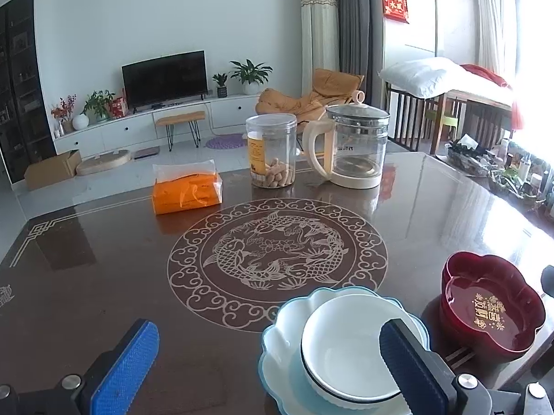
### With columns numbered from the right edge, is the column shift that would bring the orange tissue pack to the centre positive or negative?
Negative.

### If you cut the picture in two and binned the half without the orange tissue pack, which half, right or left, did you bin?
Right.

